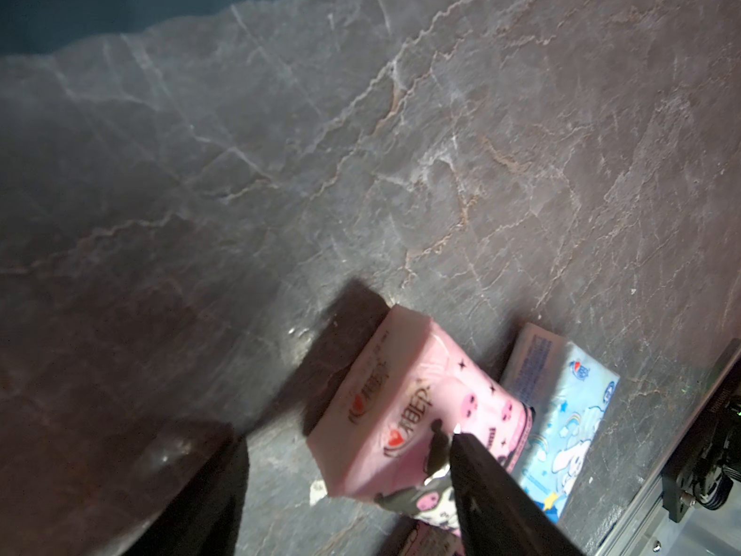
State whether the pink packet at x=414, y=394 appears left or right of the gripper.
right
